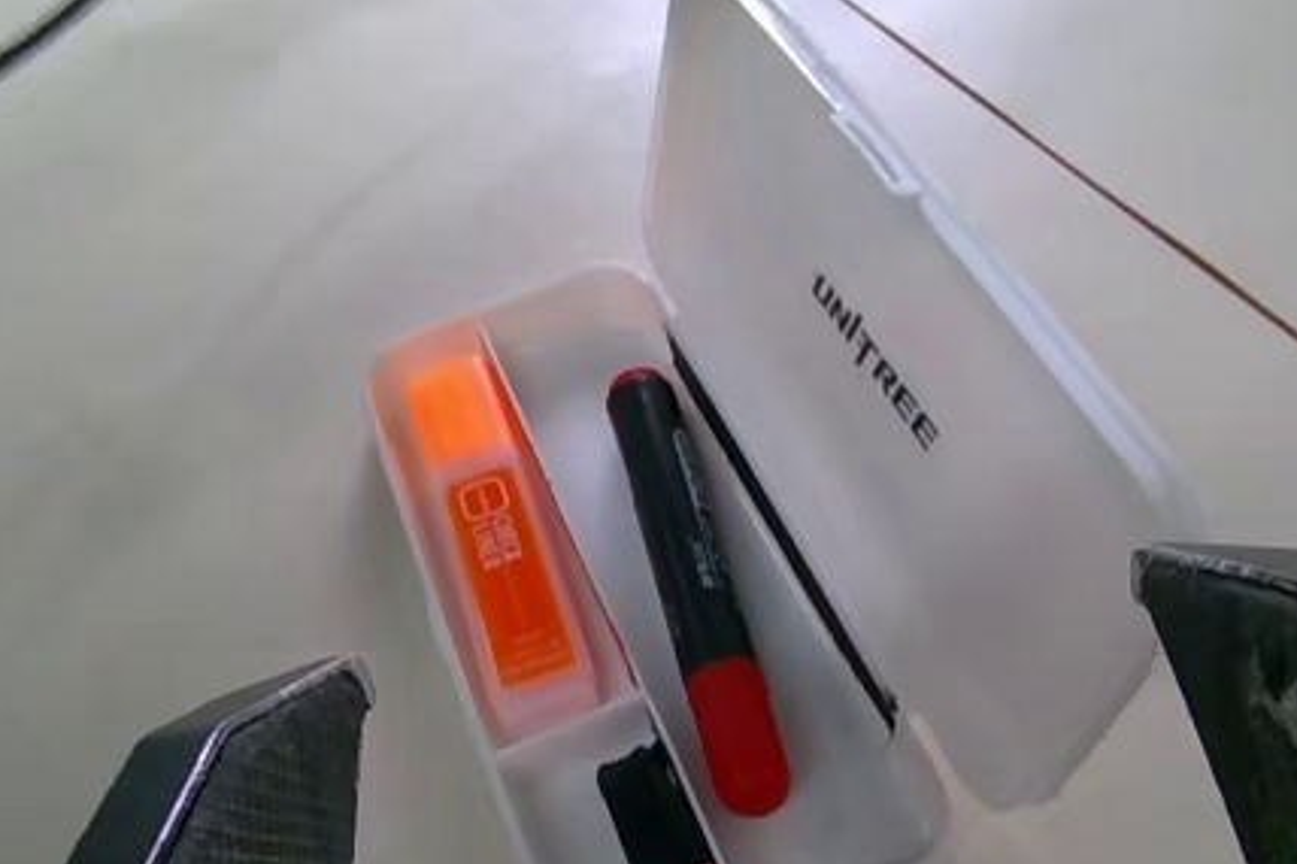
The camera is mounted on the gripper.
Prompt: Looking through the camera, which side of the red marker near <722, 677> does the orange highlighter near <480, 474> sit on, right or left? Return JSON.
Response: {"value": "left"}

Prompt: Scanning the image right to left, which of the orange highlighter near <480, 474> or the red marker near <722, 677> would the arm reach last? Return JSON.
Response: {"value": "the orange highlighter"}

